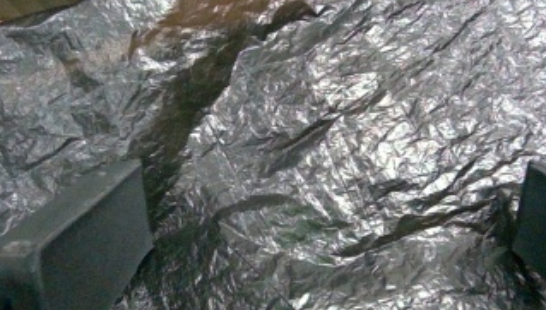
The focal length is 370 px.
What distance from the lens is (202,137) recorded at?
0.112m

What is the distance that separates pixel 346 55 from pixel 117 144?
7.7 cm

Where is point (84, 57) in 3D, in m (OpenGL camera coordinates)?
(-0.062, 0.032, -0.127)

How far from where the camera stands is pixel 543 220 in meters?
0.073

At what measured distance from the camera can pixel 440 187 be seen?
0.329ft

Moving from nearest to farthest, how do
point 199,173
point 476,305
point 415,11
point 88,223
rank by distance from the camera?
1. point 88,223
2. point 476,305
3. point 199,173
4. point 415,11

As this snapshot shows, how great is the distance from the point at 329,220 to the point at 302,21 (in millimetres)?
72

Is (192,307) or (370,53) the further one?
(370,53)

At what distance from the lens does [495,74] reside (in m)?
0.115

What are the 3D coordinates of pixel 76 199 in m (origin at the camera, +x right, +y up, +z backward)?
(-0.035, -0.008, -0.068)

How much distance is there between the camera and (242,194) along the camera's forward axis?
0.104 meters

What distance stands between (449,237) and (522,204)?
0.070ft

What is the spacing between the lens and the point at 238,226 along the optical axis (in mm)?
100

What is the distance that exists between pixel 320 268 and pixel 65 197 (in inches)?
2.32

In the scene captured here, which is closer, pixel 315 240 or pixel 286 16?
pixel 315 240

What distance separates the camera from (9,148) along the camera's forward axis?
11.5 centimetres

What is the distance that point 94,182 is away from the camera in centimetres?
7.4

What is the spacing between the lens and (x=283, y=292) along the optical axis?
0.092m

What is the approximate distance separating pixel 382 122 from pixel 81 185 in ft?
0.264

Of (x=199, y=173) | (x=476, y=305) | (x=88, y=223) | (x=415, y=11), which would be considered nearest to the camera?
(x=88, y=223)

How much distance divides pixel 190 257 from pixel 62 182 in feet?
0.145

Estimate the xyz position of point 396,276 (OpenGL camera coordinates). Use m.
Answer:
(0.031, -0.030, -0.091)
